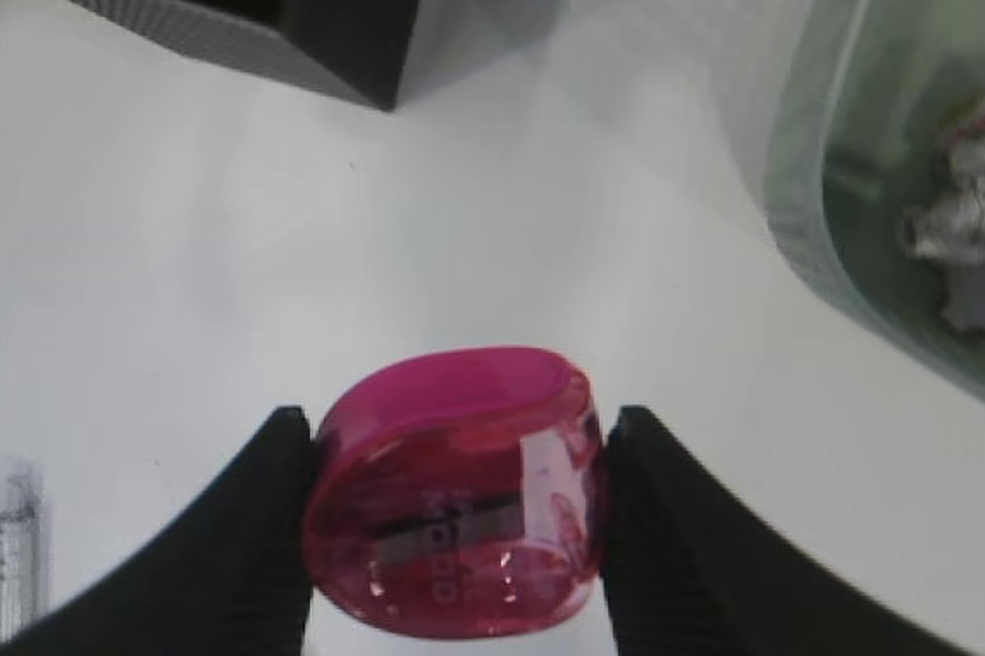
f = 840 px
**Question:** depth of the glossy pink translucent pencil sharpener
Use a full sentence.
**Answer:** The distance between the lens and the glossy pink translucent pencil sharpener is 0.108 m.

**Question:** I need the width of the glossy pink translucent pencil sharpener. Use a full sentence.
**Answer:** The real-world width of the glossy pink translucent pencil sharpener is close to 0.038 m.

